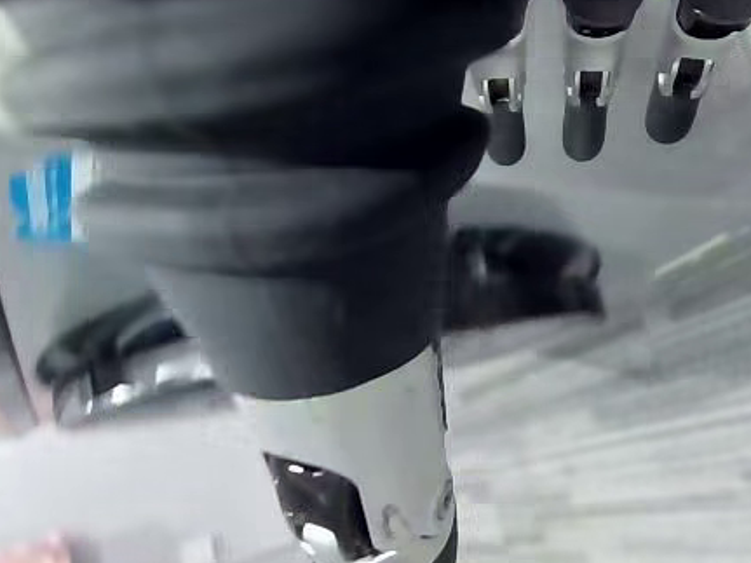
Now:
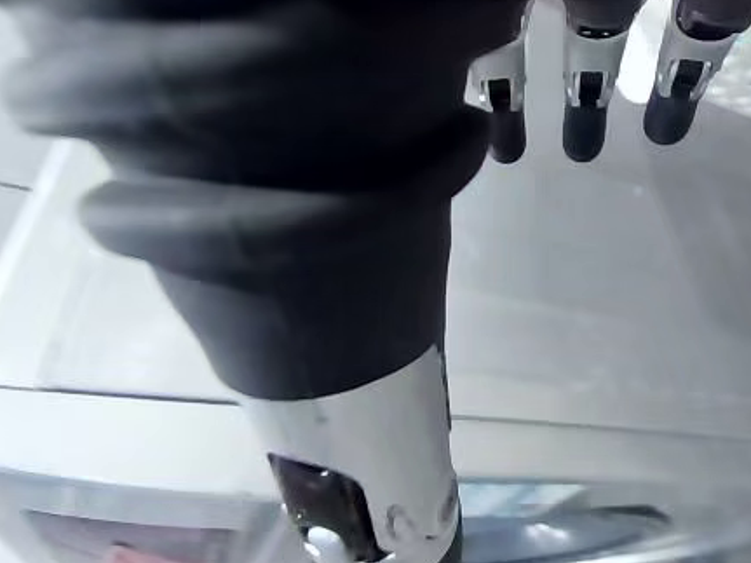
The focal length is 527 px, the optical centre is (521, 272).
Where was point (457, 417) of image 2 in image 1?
hidden
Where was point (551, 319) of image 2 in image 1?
hidden
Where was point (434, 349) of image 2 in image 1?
on the gripper
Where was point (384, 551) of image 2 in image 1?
on the gripper
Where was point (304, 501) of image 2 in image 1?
on the gripper
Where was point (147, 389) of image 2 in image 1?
out of view
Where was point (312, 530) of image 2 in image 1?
on the gripper
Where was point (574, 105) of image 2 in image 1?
on the gripper
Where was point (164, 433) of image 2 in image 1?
out of view
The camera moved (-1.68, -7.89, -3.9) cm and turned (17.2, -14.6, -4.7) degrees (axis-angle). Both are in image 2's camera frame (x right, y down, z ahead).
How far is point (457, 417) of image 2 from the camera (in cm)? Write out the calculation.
Same point in image 1: hidden, so can't triangulate
Depth by eye ≈ 28.7 cm
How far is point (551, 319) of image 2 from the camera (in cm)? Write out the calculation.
Same point in image 1: hidden, so can't triangulate
Depth by eye ≈ 35.4 cm
